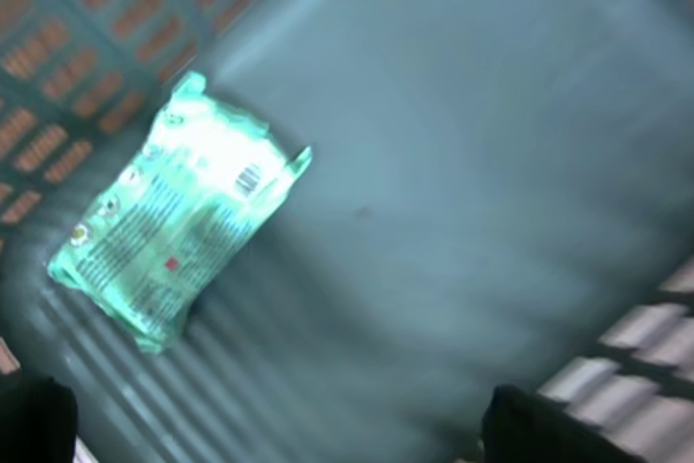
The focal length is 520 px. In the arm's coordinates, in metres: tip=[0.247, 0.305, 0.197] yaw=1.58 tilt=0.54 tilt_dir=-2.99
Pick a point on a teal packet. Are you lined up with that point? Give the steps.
Teal packet: at (201, 187)
Going straight down, the gripper lands at: (300, 317)
Gap right in the image ~ -0.047 m
Gap up in the image ~ 0.064 m
Image right, in the arm's axes = (cos(yaw), sin(yaw)) = (cos(1.58), sin(1.58)) = (-0.009, 1.000)
Image up, in the arm's axes = (-sin(yaw), cos(yaw)) = (-1.000, -0.009)
Move = gap right * image right + gap up * image up = -0.047 * (-0.009, 1.000) + 0.064 * (-1.000, -0.009) = (-0.064, -0.048) m
New position = tip + move = (0.247, 0.305) + (-0.064, -0.048) = (0.183, 0.257) m
Distance to move = sqrt((-0.064)**2 + (-0.048)**2) = 0.080 m
Lined up (within 0.02 m)? 0.080 >= 0.02, so no
